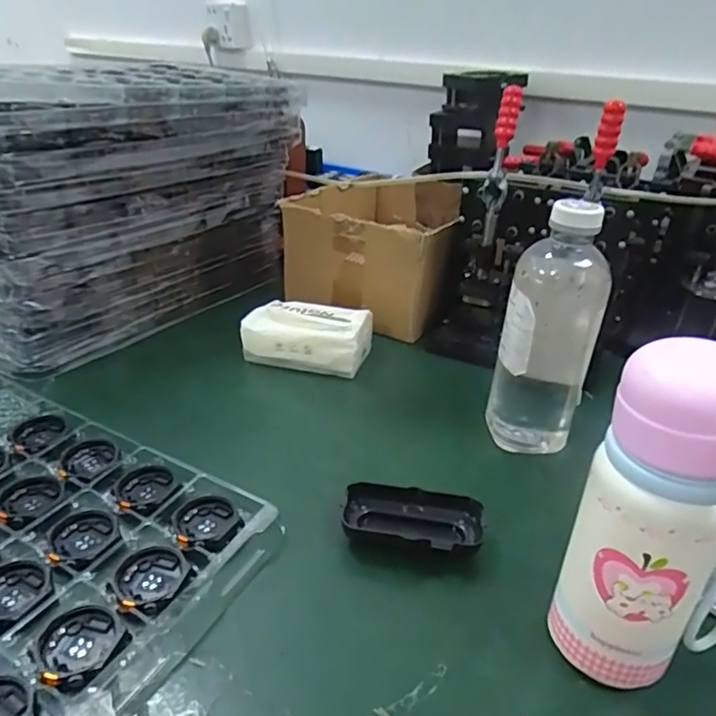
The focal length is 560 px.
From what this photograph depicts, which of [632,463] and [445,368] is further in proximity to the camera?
[445,368]

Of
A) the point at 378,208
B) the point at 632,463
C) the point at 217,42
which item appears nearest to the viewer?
the point at 632,463

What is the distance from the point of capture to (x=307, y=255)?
0.753m

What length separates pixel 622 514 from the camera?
29.8 centimetres

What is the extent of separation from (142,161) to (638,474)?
603mm

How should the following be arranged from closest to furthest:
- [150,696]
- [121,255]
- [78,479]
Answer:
1. [150,696]
2. [78,479]
3. [121,255]

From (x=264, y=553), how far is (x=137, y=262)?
429mm

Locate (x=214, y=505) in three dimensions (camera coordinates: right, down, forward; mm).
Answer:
(-115, 118, 452)

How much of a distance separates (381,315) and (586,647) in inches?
18.28

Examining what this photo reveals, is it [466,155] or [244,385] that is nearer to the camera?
[244,385]

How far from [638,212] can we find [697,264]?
15.9 cm

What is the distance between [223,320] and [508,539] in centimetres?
47.6

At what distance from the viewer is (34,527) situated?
0.425 meters

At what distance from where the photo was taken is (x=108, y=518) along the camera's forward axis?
43.8 centimetres

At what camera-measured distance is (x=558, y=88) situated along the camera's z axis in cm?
94.0

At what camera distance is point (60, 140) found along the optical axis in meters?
0.574

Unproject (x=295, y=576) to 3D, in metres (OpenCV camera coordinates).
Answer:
(-0.046, 0.161, 0.415)

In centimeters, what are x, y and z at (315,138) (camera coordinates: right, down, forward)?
(-9.1, -47.3, 121.5)

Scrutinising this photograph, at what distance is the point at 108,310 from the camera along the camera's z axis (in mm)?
673

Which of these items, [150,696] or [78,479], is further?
[78,479]

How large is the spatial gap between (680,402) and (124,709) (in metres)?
0.342

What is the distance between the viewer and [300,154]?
914mm

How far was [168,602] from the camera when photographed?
1.221 feet
